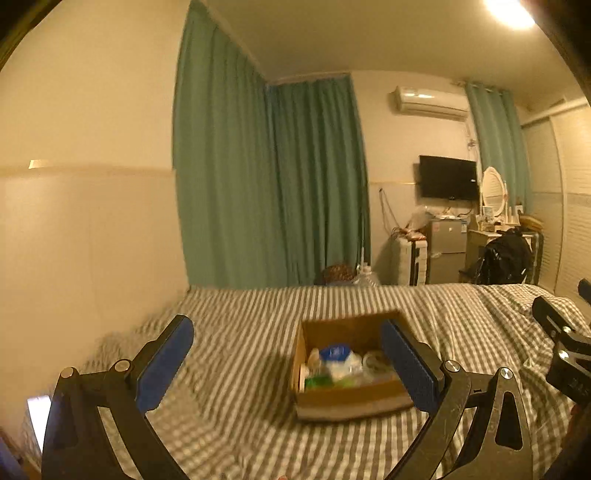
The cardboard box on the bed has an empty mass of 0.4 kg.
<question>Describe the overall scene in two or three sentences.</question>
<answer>A bedroom is seen from low over a bed with a grey-and-white checked cover, where an open cardboard box holds some packaged items. Behind the bed are long green curtains, a wall-mounted air conditioner, a dark television, a small fridge and a table with an oval mirror. Dark gripper fingers with blue pads reach in from the bottom of the view.</answer>
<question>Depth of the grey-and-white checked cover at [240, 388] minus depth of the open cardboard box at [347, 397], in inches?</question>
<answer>4.5 in.</answer>
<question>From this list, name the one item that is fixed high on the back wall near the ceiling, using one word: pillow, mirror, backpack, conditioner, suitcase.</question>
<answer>Conditioner</answer>
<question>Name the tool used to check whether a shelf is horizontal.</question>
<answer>A spirit level</answer>
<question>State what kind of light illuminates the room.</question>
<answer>A bright ceiling light</answer>
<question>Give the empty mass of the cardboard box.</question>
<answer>0.4 kg</answer>
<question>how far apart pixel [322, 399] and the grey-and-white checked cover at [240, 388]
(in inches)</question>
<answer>7.5 in.</answer>
